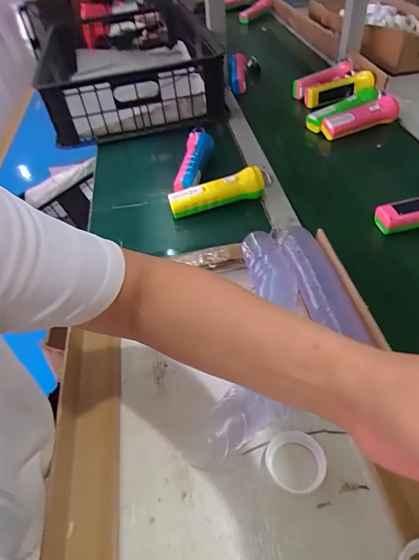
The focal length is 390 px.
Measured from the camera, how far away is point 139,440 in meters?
0.400

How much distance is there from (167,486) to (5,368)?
19.8cm

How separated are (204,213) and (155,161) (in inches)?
10.20

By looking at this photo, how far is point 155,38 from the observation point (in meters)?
1.293

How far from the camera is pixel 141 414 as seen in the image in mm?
420

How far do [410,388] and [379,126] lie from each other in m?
0.790

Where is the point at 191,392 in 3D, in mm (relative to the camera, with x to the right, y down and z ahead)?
(-20, 124, 428)

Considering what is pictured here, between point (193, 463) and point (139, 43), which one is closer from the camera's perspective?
point (193, 463)

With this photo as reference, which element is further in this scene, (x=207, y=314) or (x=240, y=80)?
(x=240, y=80)

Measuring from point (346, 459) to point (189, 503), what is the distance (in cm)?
15.0

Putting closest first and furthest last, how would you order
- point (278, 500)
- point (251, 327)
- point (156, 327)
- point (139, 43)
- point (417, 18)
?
point (251, 327), point (156, 327), point (278, 500), point (417, 18), point (139, 43)

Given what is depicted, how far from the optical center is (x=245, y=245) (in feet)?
1.806

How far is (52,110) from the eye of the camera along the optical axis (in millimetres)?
819

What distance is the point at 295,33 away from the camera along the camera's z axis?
1.326m

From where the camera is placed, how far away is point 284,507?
0.342 m

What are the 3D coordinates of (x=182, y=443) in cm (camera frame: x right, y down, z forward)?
(-2.8, 16.6, 39.2)

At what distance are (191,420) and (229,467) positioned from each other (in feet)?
0.199

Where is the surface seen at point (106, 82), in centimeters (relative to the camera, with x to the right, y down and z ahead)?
(-21.1, -40.6, 79.5)

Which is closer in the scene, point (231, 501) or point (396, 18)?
point (231, 501)

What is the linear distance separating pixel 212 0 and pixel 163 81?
26.3 cm

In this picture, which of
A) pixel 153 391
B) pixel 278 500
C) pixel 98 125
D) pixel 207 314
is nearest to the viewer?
pixel 207 314

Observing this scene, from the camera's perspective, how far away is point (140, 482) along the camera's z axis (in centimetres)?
37.0

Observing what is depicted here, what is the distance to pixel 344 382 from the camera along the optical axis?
19.7 cm
